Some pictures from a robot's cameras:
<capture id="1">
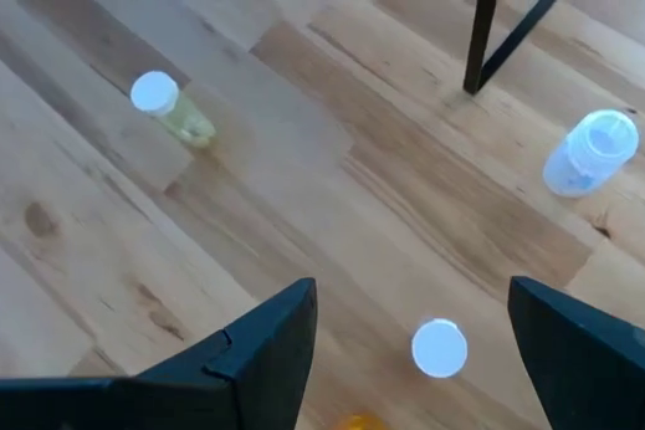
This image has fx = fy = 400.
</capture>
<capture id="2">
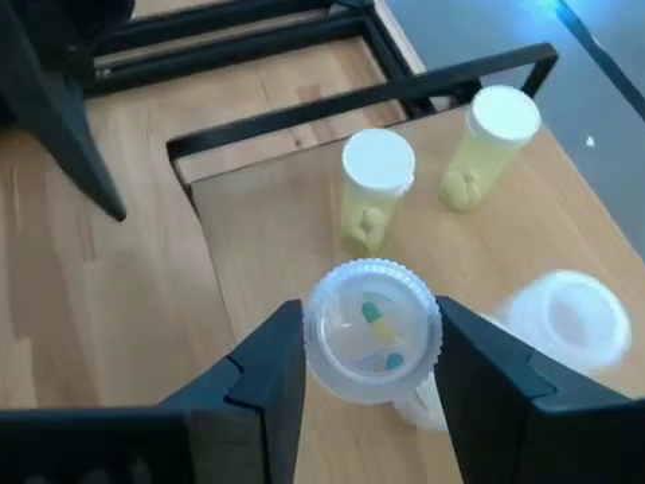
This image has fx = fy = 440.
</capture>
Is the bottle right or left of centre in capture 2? right
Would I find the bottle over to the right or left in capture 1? left
